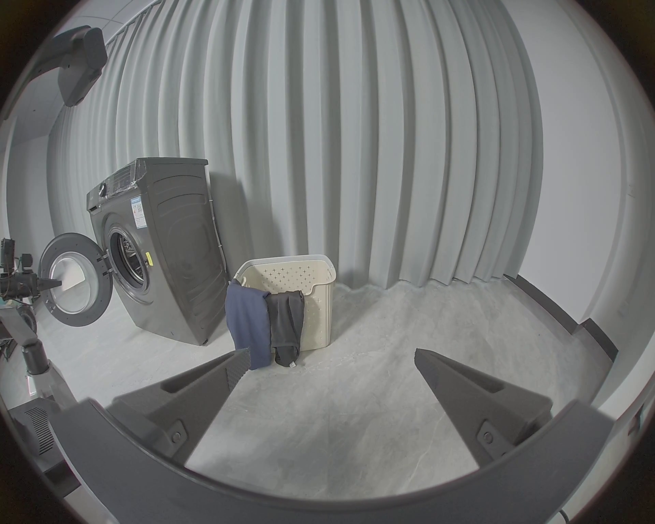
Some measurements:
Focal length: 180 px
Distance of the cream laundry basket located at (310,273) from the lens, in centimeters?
83.2

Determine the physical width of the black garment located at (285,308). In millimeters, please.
111

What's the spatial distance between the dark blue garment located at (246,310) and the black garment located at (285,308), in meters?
0.129

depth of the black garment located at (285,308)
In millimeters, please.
566

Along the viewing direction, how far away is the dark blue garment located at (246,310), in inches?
21.3

